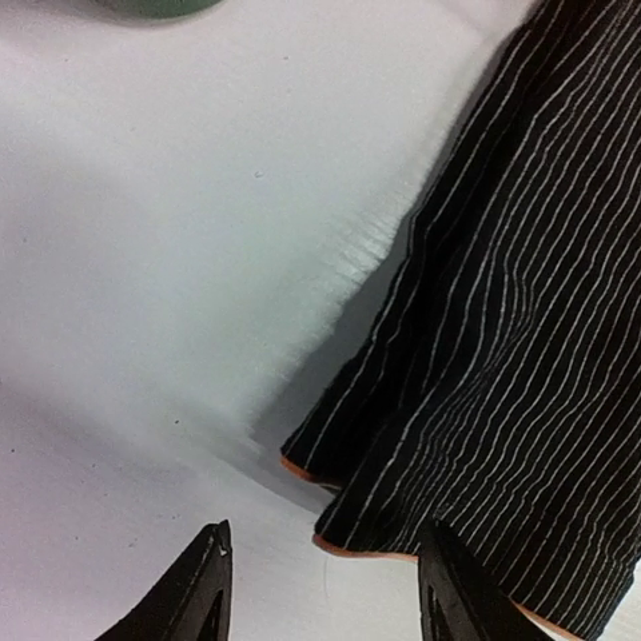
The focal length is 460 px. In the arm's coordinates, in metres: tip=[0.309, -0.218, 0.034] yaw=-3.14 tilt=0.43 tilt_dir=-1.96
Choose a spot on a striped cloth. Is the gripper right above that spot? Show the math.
Striped cloth: at (550, 374)
Going straight down, the gripper lands at: (315, 518)
Offset right in the picture ≈ 0.072 m
Offset up in the picture ≈ 0.032 m
Picture right, in the arm's axes = (cos(yaw), sin(yaw)) = (cos(-3.14), sin(-3.14)) = (-1.000, -0.002)
Picture up, in the arm's axes = (-sin(yaw), cos(yaw)) = (0.002, -1.000)
Move = offset right × picture right + offset up × picture up = 0.072 × (-1.000, -0.002) + 0.032 × (0.002, -1.000) = (-0.072, -0.032) m
Target = tip + move = (0.309, -0.218) + (-0.072, -0.032) = (0.237, -0.250) m
Distance to move = √((-0.072)² + (-0.032)²) = 0.079 m
Lined up (within 0.02 m)? 0.079 ≥ 0.02, so no
